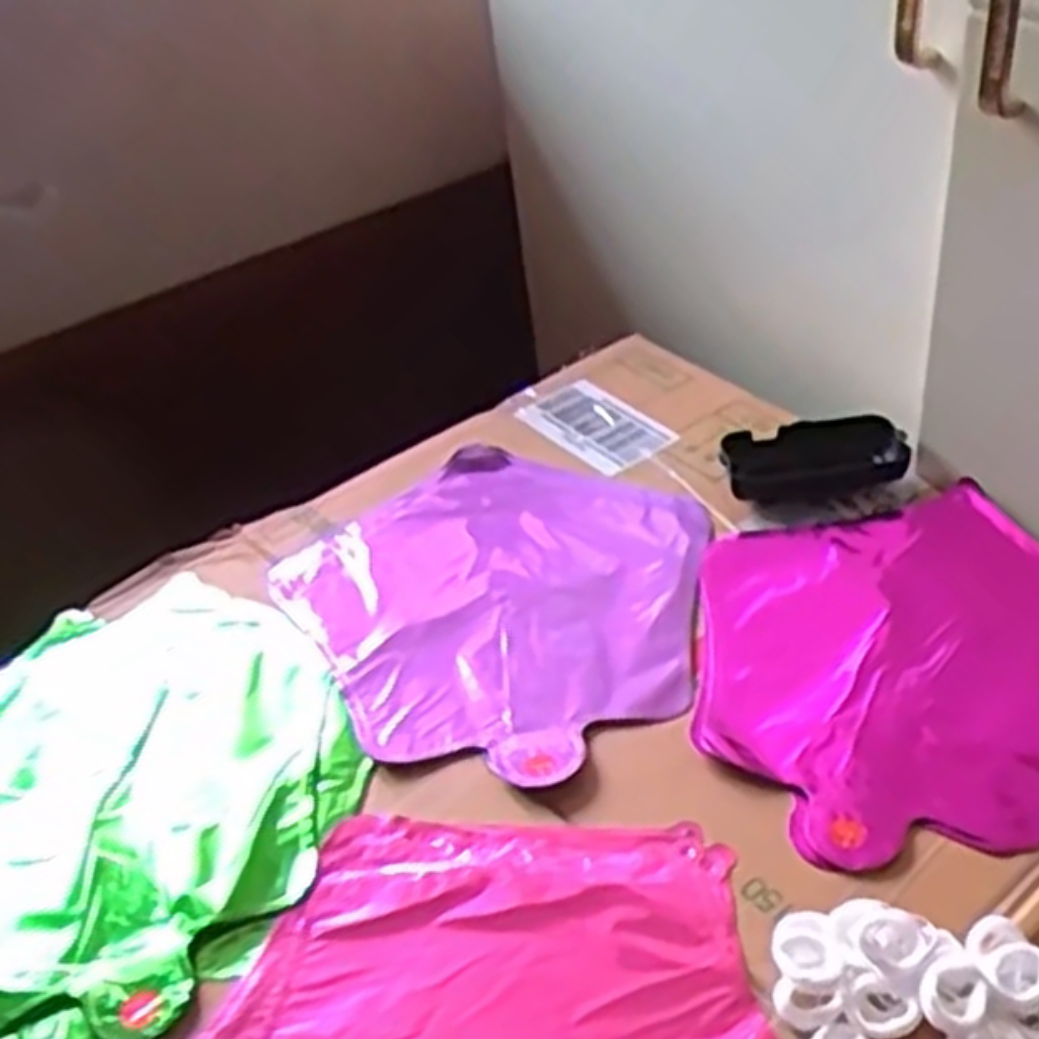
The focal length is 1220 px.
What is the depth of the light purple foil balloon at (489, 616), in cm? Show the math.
Edges: (269, 594), (697, 594)
Actual span ≈ 23.1 cm
Span in pixels = 697 - 269 = 428 px
Depth = focal length × actual span / span in pixels = 1220 × 23.1 / 428 = 65.8 cm
